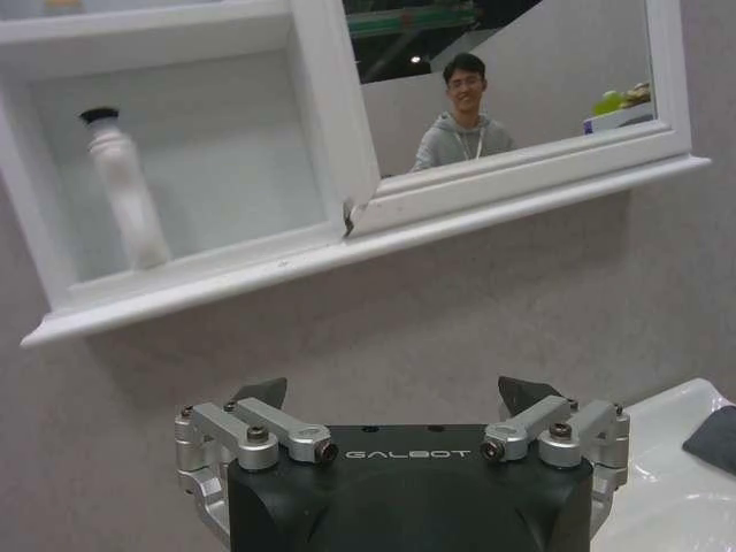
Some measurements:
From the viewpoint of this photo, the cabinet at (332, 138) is 47 cm away.
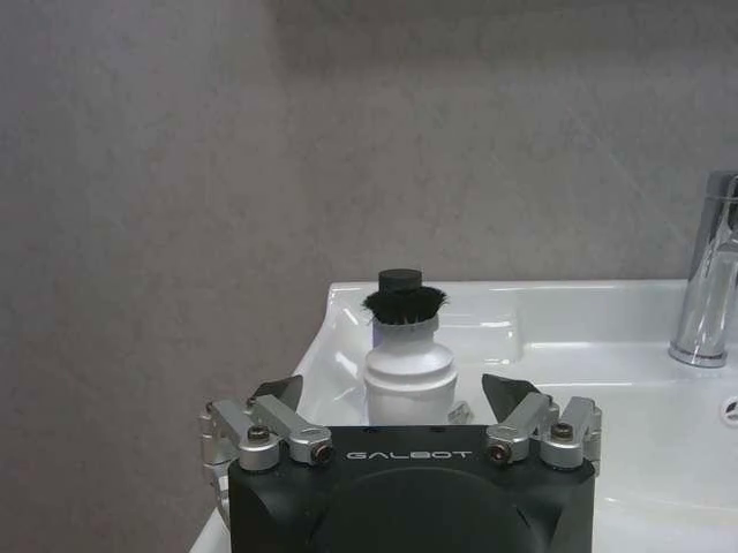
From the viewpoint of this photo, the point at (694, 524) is 40 cm away.
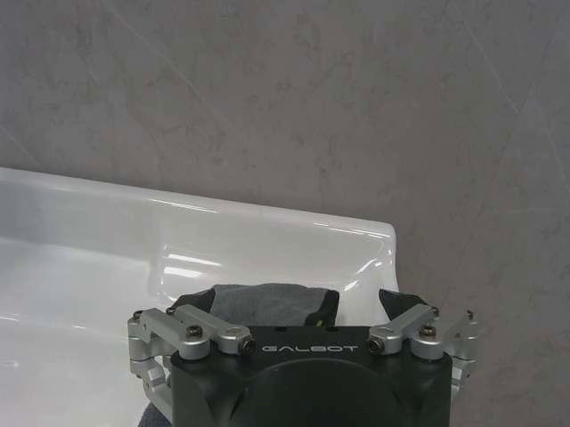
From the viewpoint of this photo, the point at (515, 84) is 27 cm away.
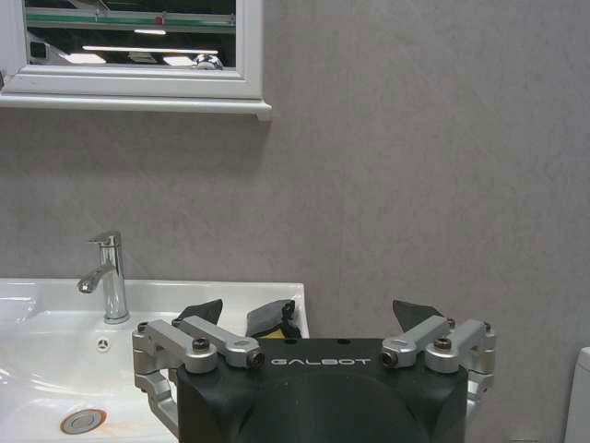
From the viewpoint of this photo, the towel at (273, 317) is 64 cm away.
